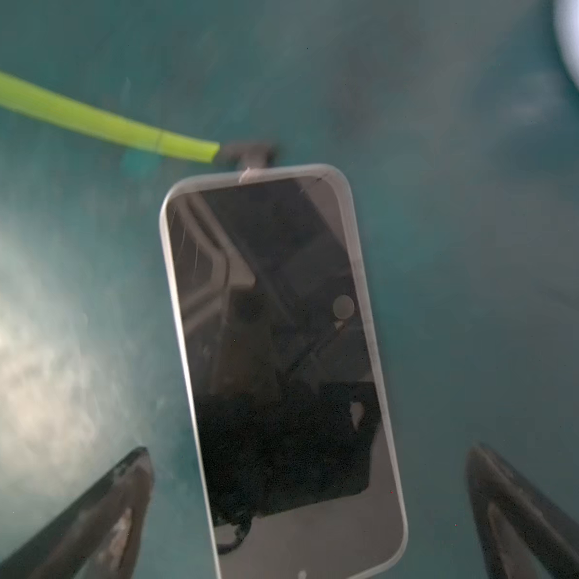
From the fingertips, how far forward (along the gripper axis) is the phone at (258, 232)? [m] 0.07m.
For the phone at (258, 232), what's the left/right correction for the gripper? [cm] 2cm to the left.
